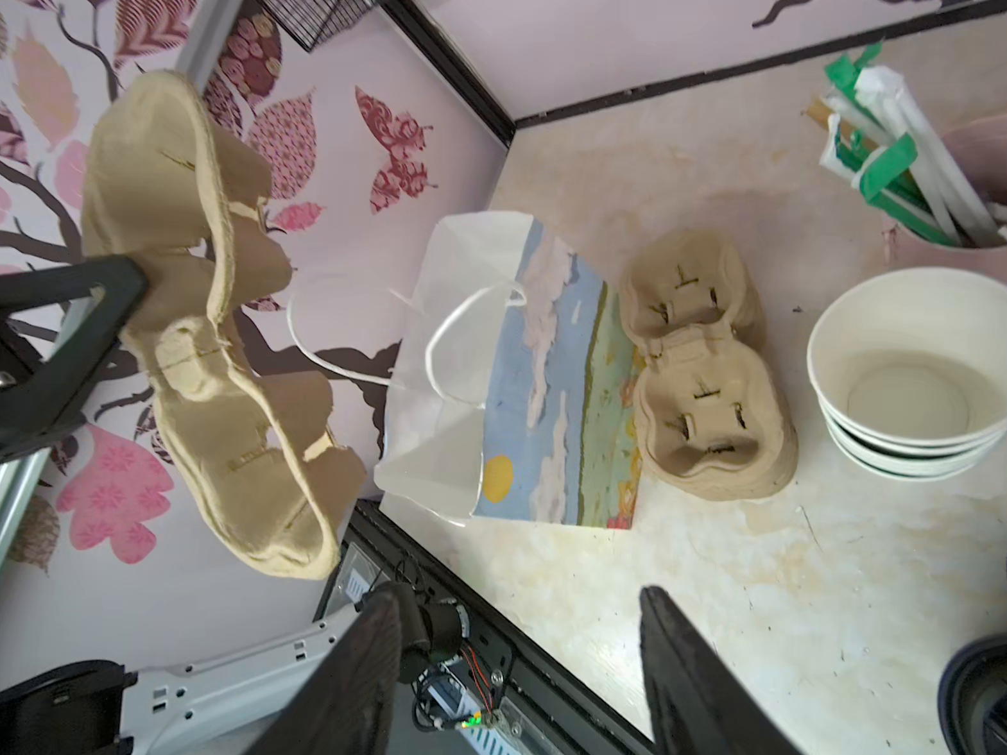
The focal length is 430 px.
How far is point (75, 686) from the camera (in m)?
0.338
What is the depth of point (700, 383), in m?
0.368
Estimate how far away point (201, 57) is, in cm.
50.9
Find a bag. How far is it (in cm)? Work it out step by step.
Location: (509, 431)
Opposite edges: (500, 517), (544, 230)
Size in pixels = sqrt((544 - 500)**2 + (517 - 230)**2) = 290 px
Physical size ~ 19.6 cm
Distance from the camera = focal length * physical size / size in pixels = 430 * 19.6 / 290 = 29.1 cm
